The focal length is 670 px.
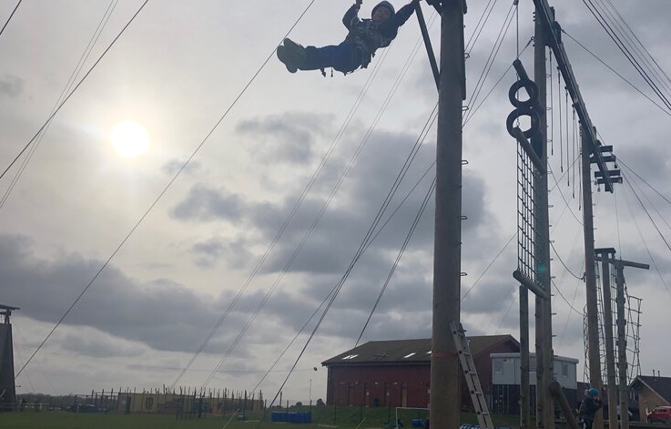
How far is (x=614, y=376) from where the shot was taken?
888 inches

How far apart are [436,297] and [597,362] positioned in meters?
13.3

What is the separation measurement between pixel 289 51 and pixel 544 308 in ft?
21.5

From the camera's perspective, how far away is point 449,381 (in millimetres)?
8201

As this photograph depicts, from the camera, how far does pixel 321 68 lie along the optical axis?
1050 centimetres

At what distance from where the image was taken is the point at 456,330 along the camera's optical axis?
8231 mm

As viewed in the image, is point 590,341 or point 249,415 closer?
point 590,341

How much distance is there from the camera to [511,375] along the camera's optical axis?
4278 cm

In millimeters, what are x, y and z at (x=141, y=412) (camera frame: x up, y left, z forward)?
(-15594, 15308, 52678)

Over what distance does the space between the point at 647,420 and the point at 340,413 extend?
22.1 meters

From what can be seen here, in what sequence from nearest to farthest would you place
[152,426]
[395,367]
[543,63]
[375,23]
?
1. [375,23]
2. [543,63]
3. [152,426]
4. [395,367]

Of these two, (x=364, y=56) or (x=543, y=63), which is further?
(x=543, y=63)

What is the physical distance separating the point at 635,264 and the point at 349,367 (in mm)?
31974

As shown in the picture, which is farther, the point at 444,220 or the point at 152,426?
the point at 152,426

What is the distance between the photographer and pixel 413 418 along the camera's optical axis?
1618 inches

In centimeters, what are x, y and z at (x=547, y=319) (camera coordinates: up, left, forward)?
(-194, -394, 1240)

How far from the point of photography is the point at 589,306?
20.6 m

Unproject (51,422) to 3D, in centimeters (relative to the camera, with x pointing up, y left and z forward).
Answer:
(-1026, 1404, 3298)

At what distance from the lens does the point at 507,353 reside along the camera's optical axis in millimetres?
43996

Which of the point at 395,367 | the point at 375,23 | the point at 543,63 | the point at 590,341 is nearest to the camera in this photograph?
the point at 375,23

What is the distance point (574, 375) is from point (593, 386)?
1053 inches

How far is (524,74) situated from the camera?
12.6 metres

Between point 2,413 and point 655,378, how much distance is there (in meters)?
52.4
